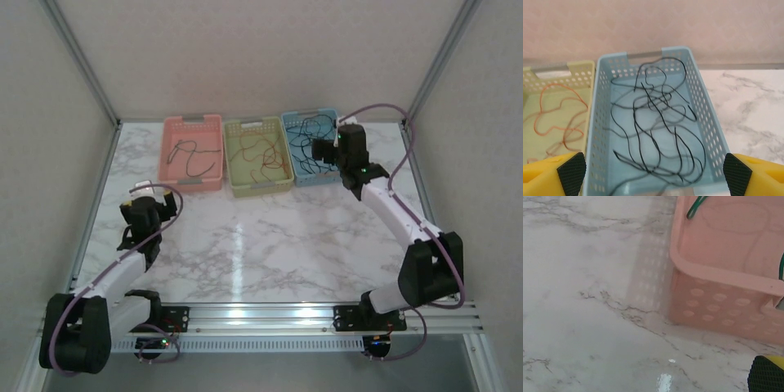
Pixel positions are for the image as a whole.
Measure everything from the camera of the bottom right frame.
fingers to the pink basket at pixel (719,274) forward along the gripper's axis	0.07 meters
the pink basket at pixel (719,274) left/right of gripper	right
